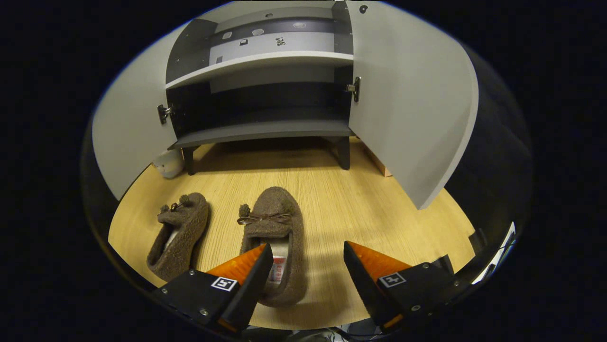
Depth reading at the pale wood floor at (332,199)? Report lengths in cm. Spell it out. Thirty-three centimetres
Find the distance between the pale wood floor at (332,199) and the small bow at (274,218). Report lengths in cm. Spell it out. Seventeen centimetres
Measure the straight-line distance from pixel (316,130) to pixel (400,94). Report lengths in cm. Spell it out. Twenty-one centimetres
